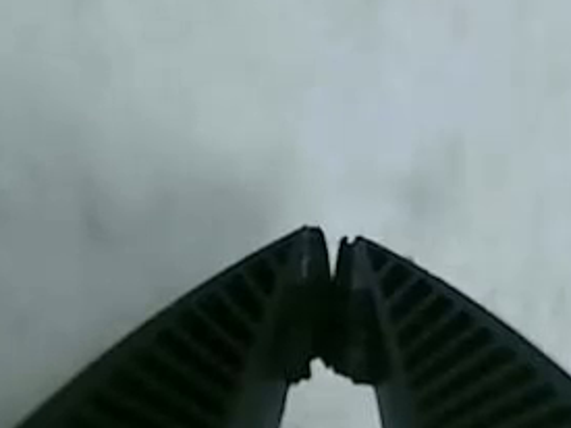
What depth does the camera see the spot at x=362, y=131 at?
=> 16.9 centimetres
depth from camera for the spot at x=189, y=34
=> 16.4 centimetres
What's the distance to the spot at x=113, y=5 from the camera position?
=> 16.1 centimetres
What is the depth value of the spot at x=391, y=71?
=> 16.7 centimetres
